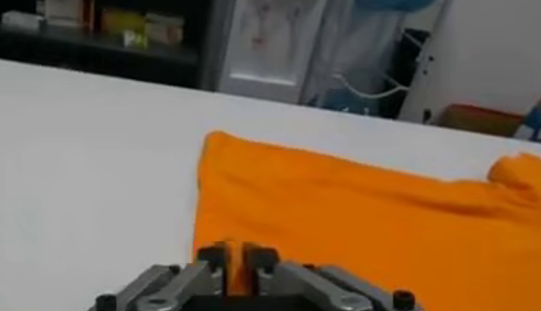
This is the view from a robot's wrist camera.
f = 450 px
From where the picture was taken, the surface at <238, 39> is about 59.9 inches away.
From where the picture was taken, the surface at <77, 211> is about 12.5 inches away.
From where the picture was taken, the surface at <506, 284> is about 14.5 inches away.
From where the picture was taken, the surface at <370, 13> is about 76.3 inches away.
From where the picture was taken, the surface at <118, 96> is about 19.2 inches away.
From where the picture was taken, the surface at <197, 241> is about 12.6 inches away.
